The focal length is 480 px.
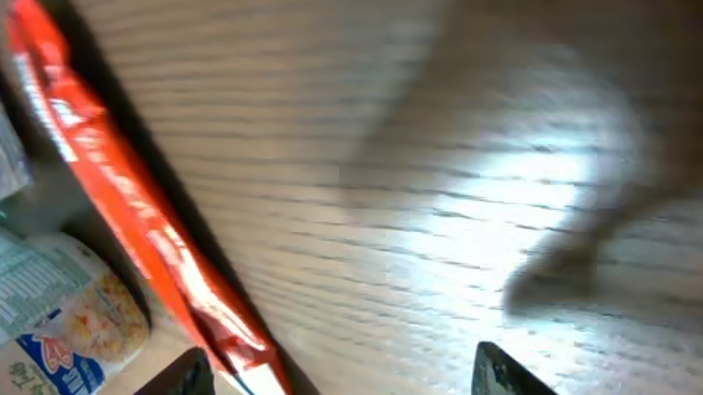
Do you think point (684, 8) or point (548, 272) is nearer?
point (684, 8)

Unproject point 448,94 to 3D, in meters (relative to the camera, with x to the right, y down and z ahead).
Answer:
(0.016, -0.018, 0.083)

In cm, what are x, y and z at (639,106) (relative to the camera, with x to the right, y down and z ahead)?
(4.1, -1.3, 7.0)

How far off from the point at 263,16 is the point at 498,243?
6.3cm

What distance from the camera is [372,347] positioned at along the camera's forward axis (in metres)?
0.13

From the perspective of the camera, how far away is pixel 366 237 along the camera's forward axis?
0.358 feet

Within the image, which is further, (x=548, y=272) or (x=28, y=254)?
(x=28, y=254)

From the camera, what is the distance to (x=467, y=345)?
0.11m

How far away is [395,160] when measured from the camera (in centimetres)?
9.5

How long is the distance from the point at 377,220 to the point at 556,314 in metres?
0.04

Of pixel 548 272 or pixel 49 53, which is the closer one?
pixel 548 272

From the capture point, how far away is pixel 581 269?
0.09 m

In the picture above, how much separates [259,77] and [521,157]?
2.17 inches

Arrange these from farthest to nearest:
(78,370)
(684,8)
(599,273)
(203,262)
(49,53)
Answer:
(78,370) → (203,262) → (49,53) → (599,273) → (684,8)

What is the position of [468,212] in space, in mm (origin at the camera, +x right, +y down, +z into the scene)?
(22, 3, 92)

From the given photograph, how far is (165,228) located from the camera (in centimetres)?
13.4

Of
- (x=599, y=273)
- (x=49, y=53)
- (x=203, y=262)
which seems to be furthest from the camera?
(x=203, y=262)

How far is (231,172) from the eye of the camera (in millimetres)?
121

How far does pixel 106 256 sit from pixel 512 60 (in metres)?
0.17

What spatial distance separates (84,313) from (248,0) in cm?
13.6

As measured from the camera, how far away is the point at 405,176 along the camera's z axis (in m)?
0.10

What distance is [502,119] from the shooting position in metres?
0.08

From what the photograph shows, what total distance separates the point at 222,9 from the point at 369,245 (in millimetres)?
59
